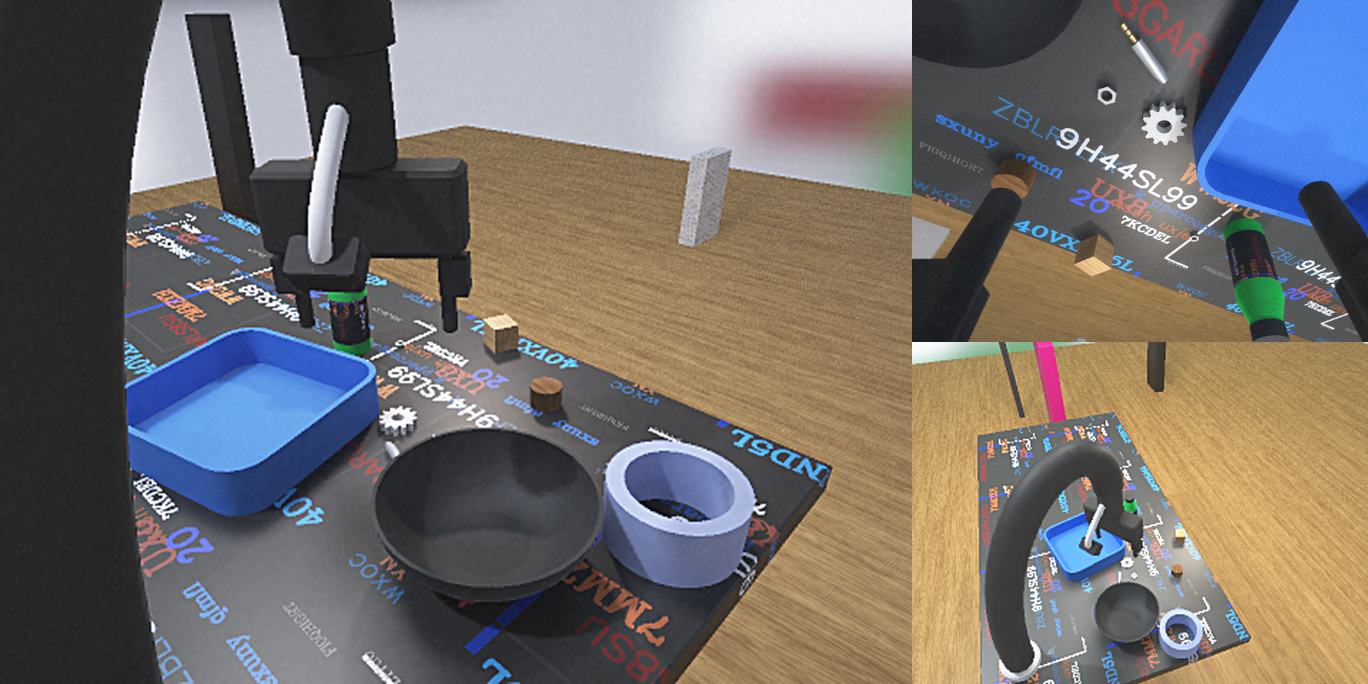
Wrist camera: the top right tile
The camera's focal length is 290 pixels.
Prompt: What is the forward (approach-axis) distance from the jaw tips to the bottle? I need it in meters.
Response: 0.056

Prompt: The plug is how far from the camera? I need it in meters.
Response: 0.192

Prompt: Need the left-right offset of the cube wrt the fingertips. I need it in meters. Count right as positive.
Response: -0.069

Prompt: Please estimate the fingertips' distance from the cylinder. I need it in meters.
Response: 0.183

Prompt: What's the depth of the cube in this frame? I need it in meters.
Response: 0.312

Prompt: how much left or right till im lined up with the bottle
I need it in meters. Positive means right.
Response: +0.087

